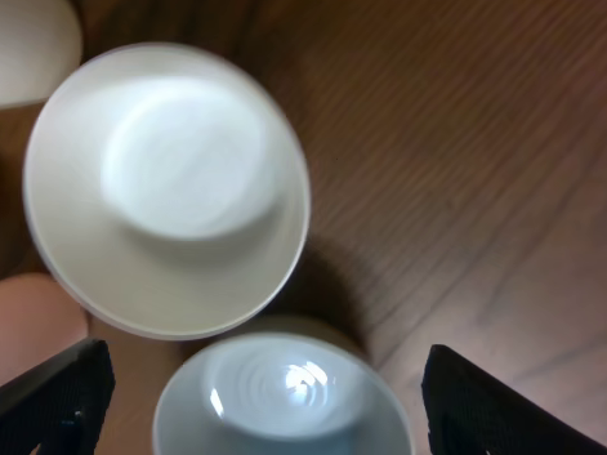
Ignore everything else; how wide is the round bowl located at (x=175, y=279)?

12 cm

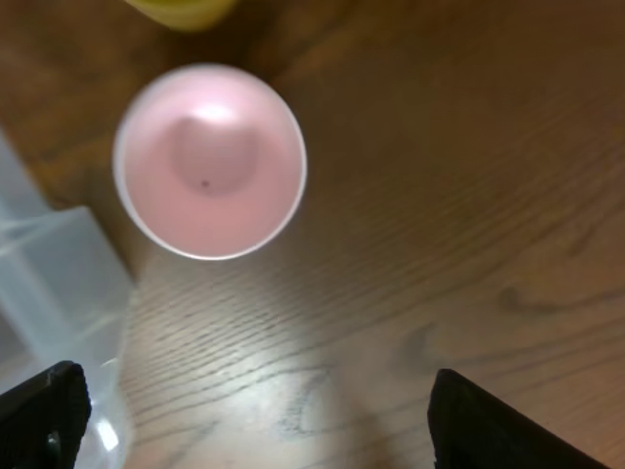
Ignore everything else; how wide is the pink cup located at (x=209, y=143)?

8 cm

